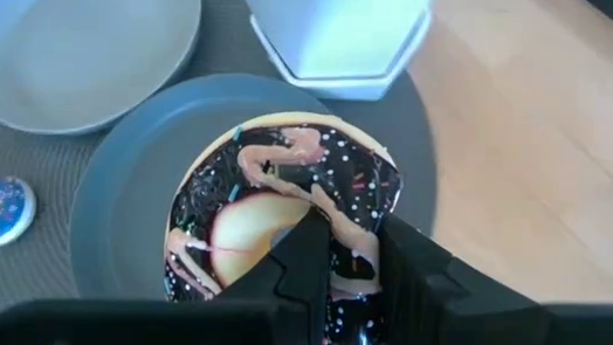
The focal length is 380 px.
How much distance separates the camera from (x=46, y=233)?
27.4 centimetres

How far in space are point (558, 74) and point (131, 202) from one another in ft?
1.057

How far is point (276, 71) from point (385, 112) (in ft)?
0.298

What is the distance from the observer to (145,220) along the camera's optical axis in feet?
0.876

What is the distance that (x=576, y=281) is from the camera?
22.5cm

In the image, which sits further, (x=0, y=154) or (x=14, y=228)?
(x=0, y=154)

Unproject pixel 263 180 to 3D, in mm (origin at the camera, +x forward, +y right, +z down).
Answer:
(97, -11, 2)

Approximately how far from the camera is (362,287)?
88 mm

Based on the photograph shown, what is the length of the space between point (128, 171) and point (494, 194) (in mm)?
256

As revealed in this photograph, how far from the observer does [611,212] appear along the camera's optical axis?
23.4 cm

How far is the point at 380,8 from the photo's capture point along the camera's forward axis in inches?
7.55

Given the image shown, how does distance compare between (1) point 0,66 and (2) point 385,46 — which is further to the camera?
(1) point 0,66

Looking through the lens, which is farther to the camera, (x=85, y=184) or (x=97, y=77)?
(x=97, y=77)

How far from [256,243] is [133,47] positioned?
0.280 meters

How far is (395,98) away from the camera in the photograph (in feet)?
0.904

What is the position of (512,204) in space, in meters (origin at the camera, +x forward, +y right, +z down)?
(0.243, 0.135, 0.021)

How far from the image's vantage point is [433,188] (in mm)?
251

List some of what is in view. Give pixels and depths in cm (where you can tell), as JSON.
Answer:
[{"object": "chocolate donut", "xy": [281, 233]}, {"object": "dark plate", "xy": [130, 208], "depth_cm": 27.1}]
